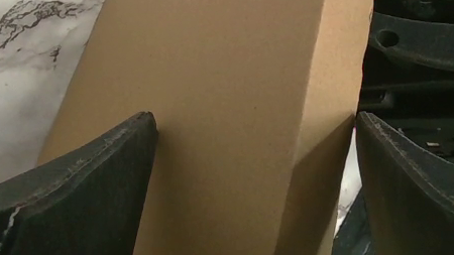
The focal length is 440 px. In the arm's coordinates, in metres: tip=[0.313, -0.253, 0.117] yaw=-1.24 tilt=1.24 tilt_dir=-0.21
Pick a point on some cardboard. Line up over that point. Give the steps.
Cardboard: pixel (228, 41)
Where the gripper would land: (254, 121)
Error right in the image: about -0.005 m
Error up in the image: about 0.027 m
Image right, in the arm's axes = (cos(yaw), sin(yaw)) = (cos(-1.24), sin(-1.24)) = (0.325, -0.946)
Image up, in the arm's axes = (-sin(yaw), cos(yaw)) = (0.946, 0.325)
Move = error right * image right + error up * image up = -0.005 * (0.325, -0.946) + 0.027 * (0.946, 0.325) = (0.024, 0.014) m
New position = tip + move = (0.313, -0.253) + (0.024, 0.014) = (0.337, -0.239) m
Distance to move = sqrt(0.024^2 + 0.014^2) = 0.028 m
Already lined up (within 0.02 m)? 0.028 >= 0.02, so no
